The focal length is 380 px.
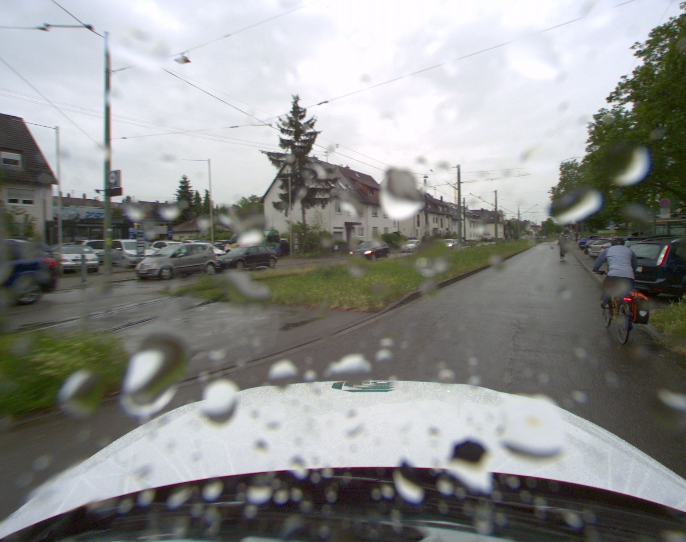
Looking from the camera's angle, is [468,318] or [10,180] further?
[10,180]

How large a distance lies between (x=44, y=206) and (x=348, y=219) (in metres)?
29.7

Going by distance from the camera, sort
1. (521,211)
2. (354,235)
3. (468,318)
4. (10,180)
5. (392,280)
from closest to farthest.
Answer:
(468,318) → (392,280) → (10,180) → (354,235) → (521,211)

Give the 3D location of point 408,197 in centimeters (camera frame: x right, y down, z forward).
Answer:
(1227, -1335, 6817)

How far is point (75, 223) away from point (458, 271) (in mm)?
35723

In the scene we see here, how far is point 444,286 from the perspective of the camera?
37.5 feet

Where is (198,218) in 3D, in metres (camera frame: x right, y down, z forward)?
(-22.06, -7.99, 58.30)

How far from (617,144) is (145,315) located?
31209 millimetres

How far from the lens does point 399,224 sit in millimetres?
68110

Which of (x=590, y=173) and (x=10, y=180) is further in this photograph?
(x=590, y=173)

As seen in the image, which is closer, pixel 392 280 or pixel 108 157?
pixel 392 280

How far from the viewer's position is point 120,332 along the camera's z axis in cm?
478

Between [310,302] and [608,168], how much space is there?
108 feet

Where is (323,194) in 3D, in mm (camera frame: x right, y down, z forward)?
(-1861, -7545, 37020)

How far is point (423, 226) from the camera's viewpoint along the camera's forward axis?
7017cm

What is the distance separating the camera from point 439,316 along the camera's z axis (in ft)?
24.4

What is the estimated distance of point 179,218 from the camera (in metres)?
61.6

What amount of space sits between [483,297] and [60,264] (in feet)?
37.0

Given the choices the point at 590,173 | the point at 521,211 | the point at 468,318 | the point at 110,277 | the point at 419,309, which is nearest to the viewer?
the point at 468,318

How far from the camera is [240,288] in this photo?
37.2 ft

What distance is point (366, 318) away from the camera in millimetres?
7158

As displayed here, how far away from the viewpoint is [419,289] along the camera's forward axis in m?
9.75

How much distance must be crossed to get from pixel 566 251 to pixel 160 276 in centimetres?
2361
